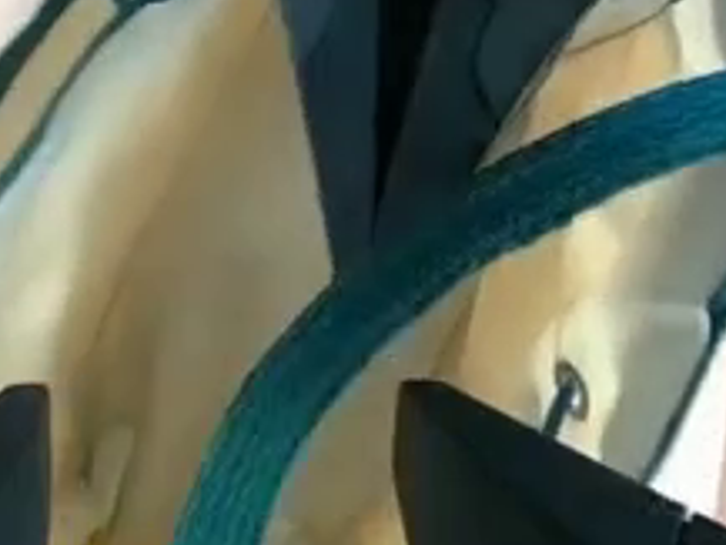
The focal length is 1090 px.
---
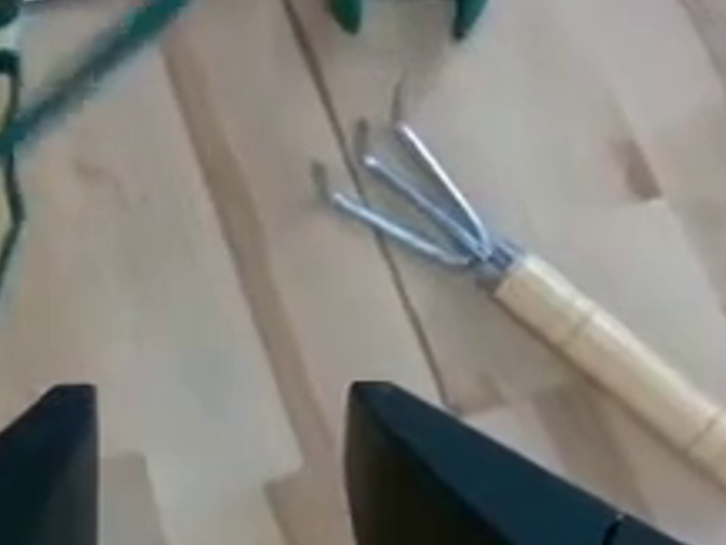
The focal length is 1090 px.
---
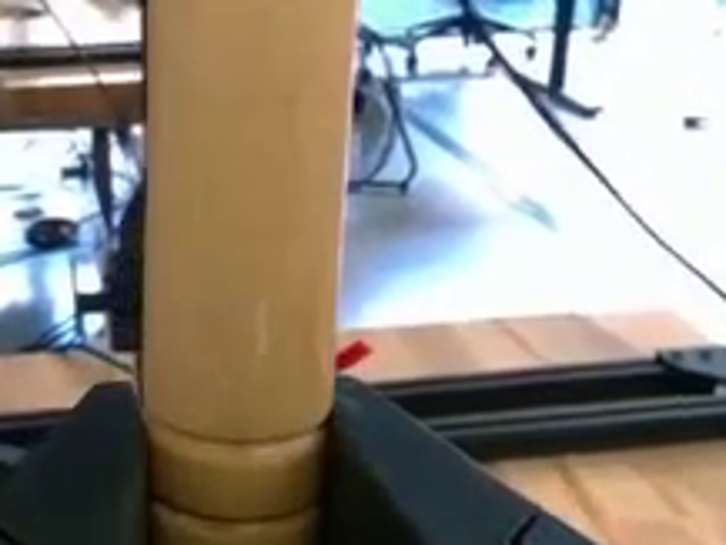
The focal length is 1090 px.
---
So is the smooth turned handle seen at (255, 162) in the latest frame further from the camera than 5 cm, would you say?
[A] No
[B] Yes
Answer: B
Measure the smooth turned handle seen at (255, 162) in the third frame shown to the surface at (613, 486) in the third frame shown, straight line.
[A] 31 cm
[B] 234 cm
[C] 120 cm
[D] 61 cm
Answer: D
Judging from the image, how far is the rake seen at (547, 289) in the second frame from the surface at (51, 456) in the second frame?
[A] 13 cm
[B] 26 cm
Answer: B
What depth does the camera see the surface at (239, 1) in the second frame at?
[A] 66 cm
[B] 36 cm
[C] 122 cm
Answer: B
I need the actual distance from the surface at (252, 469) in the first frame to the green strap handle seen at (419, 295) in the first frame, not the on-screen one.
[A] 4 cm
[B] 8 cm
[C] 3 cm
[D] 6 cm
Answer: C
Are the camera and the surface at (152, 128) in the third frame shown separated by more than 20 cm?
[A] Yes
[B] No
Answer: B
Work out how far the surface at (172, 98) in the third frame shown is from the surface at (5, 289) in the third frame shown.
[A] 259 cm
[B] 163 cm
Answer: A
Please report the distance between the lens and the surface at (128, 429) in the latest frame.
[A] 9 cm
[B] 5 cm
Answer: A
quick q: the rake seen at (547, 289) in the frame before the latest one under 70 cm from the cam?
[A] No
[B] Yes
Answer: B
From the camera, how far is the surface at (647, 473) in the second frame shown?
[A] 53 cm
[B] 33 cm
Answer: B
